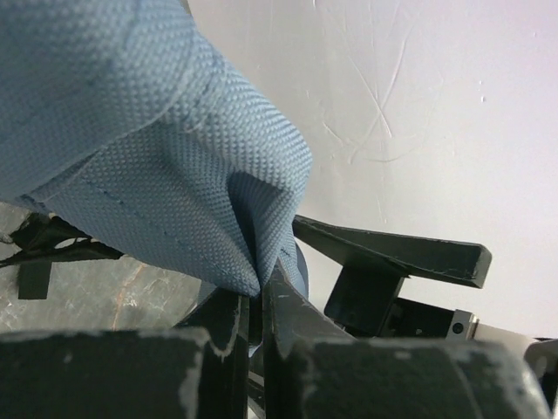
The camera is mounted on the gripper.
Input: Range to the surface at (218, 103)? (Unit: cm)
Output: 7.5
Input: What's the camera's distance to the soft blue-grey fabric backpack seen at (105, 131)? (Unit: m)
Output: 0.071
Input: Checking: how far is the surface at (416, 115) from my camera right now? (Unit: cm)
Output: 53.5
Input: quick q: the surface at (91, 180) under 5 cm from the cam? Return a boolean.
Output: false
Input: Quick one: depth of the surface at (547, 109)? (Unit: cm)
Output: 47.0
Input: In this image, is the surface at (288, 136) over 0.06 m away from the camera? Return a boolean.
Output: true
